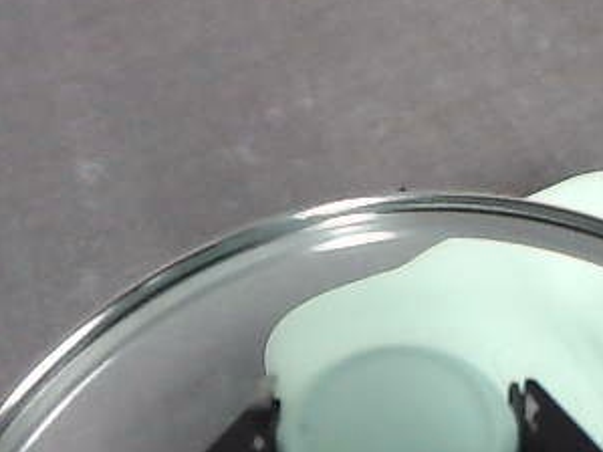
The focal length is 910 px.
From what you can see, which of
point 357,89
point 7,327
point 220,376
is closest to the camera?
point 220,376

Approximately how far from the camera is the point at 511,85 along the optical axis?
1.607 feet

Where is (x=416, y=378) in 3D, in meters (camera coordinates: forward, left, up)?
(0.114, -0.014, -0.019)

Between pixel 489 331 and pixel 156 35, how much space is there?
0.413 meters

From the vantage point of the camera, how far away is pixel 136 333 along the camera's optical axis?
177mm

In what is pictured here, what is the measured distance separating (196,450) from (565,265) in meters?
0.079

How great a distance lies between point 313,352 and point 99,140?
0.352m

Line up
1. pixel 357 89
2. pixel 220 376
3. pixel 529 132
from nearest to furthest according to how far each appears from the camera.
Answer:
1. pixel 220 376
2. pixel 529 132
3. pixel 357 89

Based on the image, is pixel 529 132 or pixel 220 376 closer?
pixel 220 376

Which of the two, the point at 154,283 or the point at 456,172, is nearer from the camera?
the point at 154,283

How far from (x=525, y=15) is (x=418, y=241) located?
14.74 inches

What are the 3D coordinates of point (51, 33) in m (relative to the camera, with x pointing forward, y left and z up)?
(0.559, 0.147, 0.114)

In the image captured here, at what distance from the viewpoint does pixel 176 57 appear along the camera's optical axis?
0.535 m

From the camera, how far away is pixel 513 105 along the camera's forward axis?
0.481 m

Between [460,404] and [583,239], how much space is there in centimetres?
8.1

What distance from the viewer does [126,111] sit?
0.514 meters

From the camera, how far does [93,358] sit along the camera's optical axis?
175 mm

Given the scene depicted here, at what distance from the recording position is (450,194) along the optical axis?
0.184m

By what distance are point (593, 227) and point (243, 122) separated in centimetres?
33.6

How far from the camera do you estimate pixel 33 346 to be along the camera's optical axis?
0.433m

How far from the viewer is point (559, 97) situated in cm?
48.1

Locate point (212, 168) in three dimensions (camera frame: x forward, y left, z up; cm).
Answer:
(48.3, 4.6, 3.0)

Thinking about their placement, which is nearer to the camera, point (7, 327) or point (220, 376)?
point (220, 376)
